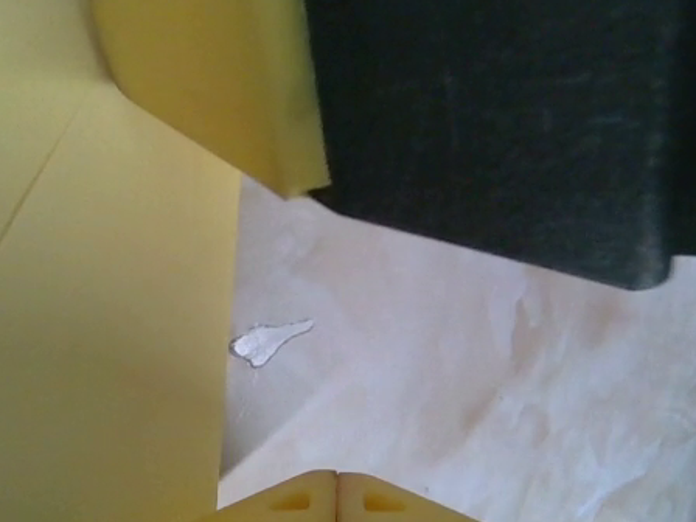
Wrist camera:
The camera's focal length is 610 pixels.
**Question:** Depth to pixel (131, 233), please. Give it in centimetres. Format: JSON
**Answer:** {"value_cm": 8.5}

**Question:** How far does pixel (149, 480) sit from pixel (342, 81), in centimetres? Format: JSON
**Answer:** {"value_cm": 6.9}

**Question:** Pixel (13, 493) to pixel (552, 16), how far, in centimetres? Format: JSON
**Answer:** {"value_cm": 8.4}

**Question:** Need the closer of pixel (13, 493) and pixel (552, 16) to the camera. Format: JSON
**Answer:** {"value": "pixel (552, 16)"}

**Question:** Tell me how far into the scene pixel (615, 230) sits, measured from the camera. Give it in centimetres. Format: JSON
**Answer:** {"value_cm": 5.7}

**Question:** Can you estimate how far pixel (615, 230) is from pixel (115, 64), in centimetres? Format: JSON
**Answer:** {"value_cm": 6.1}

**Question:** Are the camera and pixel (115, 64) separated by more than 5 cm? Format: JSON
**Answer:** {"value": true}

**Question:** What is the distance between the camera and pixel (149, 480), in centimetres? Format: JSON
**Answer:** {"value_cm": 9.2}

